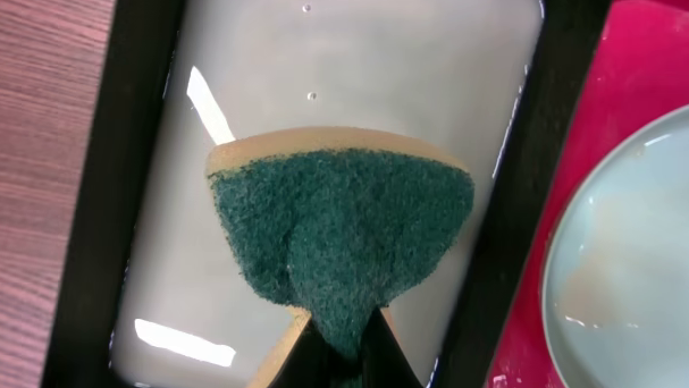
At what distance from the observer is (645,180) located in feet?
0.619

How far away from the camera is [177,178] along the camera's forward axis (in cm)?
19.1

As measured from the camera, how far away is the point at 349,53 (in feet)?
0.606

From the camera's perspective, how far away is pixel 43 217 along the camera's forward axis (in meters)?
0.196

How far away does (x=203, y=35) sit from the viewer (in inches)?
7.25

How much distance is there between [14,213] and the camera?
0.645ft

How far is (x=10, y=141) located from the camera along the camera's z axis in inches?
7.61

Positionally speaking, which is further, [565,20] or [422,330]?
[422,330]

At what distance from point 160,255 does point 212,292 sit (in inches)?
1.31

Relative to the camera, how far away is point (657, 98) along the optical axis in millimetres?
185

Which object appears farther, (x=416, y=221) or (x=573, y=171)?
(x=573, y=171)

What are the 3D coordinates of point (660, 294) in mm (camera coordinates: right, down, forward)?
(170, 54, 194)

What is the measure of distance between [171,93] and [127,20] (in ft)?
0.135

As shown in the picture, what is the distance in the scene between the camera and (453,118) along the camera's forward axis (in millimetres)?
187

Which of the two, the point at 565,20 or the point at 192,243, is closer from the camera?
the point at 565,20

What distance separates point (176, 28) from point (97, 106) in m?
0.059

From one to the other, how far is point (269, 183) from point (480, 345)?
13.4 centimetres

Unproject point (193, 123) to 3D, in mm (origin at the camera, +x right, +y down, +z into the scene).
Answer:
(-77, -36, 189)

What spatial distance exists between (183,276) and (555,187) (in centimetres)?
20.2

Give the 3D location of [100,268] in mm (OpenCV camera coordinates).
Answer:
(-116, 35, 175)

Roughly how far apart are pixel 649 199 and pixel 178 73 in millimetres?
252

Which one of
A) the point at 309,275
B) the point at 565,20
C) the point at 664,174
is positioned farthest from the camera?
the point at 664,174

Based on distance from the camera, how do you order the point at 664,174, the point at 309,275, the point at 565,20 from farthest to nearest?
the point at 664,174
the point at 565,20
the point at 309,275
